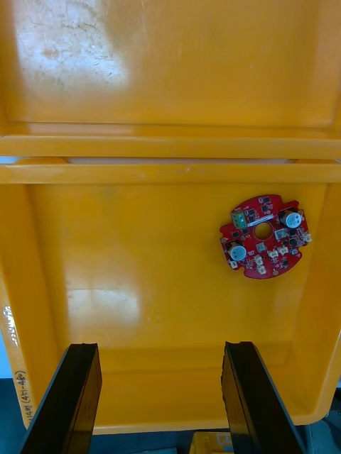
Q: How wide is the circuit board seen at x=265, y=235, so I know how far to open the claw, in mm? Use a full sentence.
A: Edge to edge, the circuit board seen at x=265, y=235 spans 91 millimeters.
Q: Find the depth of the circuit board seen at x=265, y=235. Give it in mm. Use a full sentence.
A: The z-distance from the camera to the circuit board seen at x=265, y=235 is 299 millimeters.
